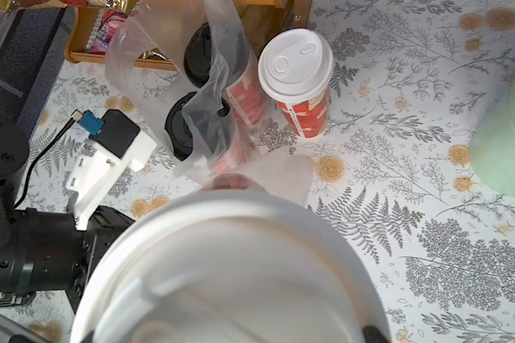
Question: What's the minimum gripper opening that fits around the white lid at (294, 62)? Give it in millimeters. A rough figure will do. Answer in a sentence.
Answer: It measures about 85 mm.

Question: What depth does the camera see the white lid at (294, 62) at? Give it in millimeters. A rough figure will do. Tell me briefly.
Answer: Maybe 411 mm.

